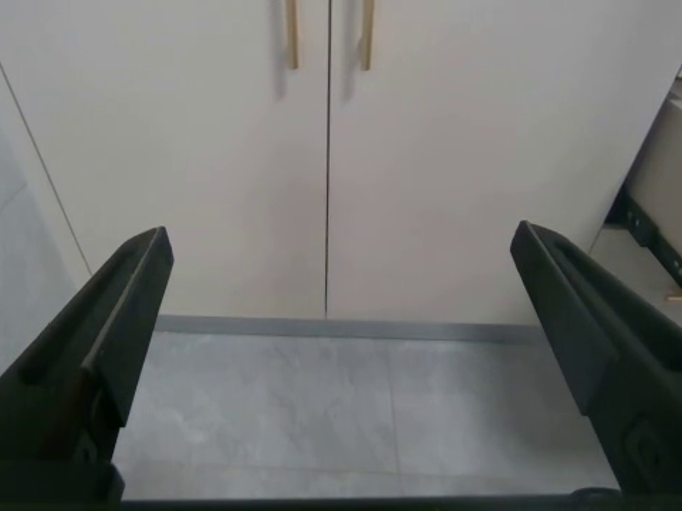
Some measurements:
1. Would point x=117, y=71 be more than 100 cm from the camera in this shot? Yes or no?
No
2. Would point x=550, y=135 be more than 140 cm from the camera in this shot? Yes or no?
No
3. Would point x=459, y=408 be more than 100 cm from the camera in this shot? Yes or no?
No
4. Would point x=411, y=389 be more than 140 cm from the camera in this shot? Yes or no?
No
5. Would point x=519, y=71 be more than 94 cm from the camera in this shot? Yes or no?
No
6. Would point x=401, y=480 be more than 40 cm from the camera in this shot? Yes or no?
Yes
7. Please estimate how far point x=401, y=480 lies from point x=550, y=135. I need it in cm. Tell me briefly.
They're about 56.8 cm apart.
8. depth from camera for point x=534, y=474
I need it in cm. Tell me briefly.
About 77.3 cm from the camera.
